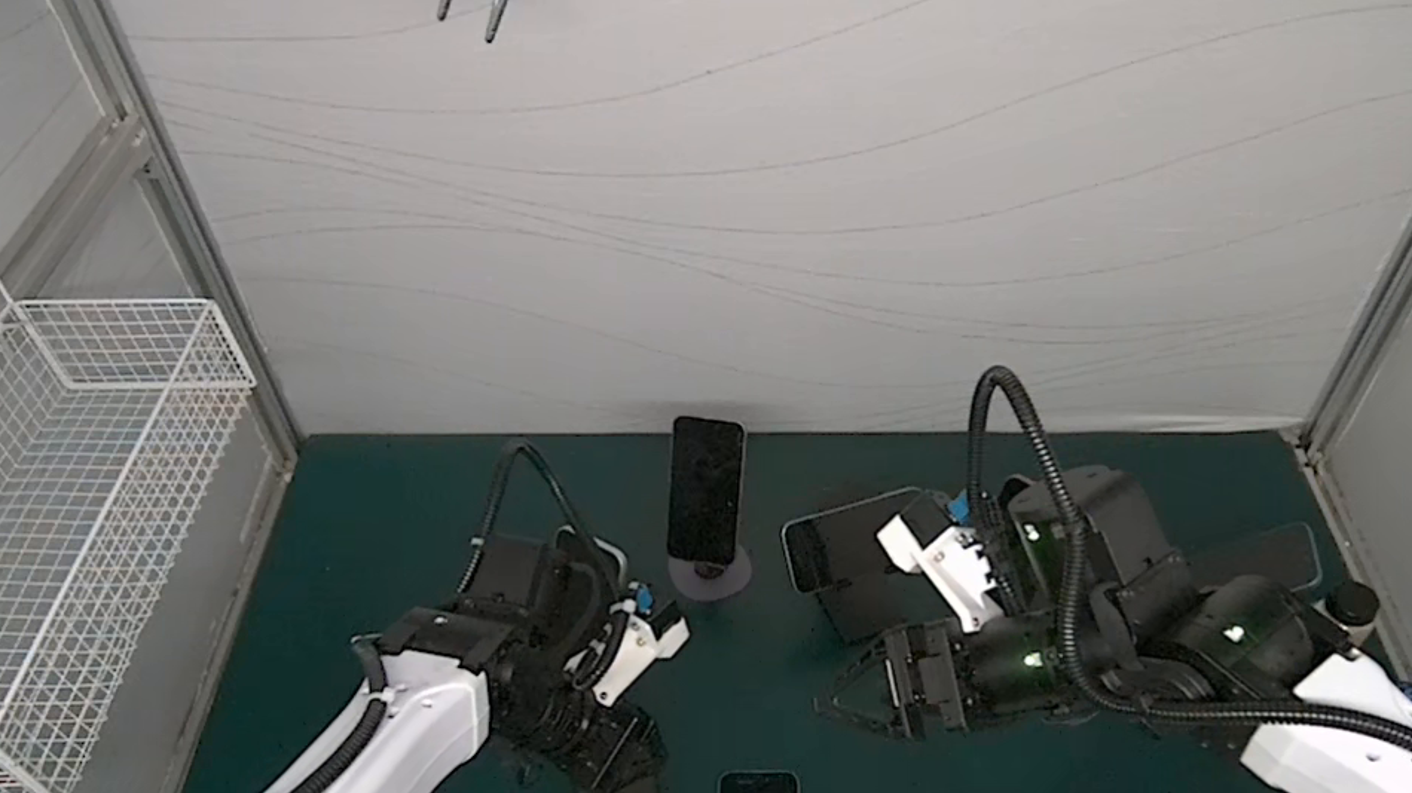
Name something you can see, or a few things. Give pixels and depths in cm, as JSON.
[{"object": "far right landscape phone", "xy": [1286, 559], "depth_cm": 93.9}, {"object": "back upright black phone", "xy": [703, 516], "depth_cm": 106.7}]
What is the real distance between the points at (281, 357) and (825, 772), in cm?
73.5
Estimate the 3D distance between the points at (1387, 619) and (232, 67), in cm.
124.1
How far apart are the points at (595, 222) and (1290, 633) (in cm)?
77.4
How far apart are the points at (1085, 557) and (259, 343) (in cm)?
95.2
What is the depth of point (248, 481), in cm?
122.6
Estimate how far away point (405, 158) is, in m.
1.007
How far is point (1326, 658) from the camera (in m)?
0.511
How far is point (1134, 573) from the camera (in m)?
0.560
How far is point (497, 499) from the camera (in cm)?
72.8
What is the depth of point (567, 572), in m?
0.752
